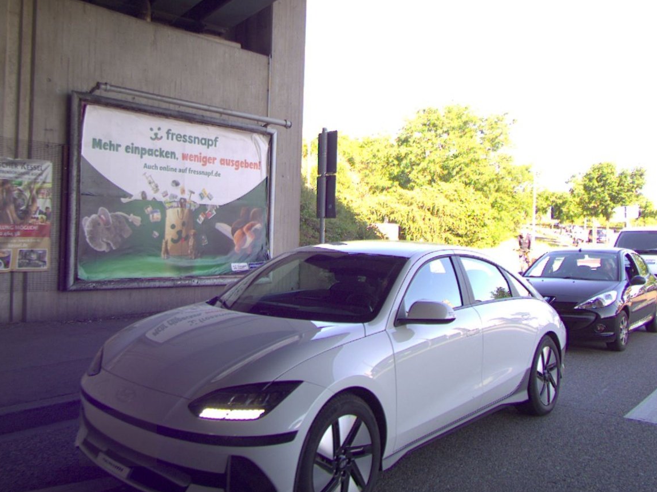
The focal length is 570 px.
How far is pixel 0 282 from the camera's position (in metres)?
7.00

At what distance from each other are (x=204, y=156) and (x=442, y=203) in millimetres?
40533

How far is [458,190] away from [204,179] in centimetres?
4274

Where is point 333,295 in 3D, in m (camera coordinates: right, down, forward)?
(0.03, 0.42, 5.18)

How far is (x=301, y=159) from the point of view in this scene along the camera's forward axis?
1102cm

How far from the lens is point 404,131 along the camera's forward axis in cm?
6152

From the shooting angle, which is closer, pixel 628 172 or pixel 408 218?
pixel 408 218

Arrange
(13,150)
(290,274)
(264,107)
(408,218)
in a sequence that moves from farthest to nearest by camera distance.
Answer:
(408,218)
(264,107)
(13,150)
(290,274)

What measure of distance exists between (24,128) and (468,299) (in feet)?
20.1

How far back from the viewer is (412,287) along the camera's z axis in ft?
14.6

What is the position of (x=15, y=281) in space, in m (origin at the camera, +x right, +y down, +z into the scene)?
(-4.21, 0.47, 7.17)

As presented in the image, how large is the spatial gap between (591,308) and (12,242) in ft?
25.9

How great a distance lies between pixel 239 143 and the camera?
384 inches

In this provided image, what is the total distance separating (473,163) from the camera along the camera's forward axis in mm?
56343

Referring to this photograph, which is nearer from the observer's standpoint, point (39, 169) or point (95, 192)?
point (39, 169)

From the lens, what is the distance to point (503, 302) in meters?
4.76

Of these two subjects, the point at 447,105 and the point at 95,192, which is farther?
the point at 447,105

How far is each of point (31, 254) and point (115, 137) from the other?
80.4 inches

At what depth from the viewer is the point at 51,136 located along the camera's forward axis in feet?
24.3

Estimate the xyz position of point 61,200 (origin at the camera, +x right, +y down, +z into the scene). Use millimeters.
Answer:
(-3760, -615, 7559)

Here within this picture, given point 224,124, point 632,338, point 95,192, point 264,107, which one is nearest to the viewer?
point 95,192

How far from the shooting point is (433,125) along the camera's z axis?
216 feet

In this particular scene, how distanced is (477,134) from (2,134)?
54626mm
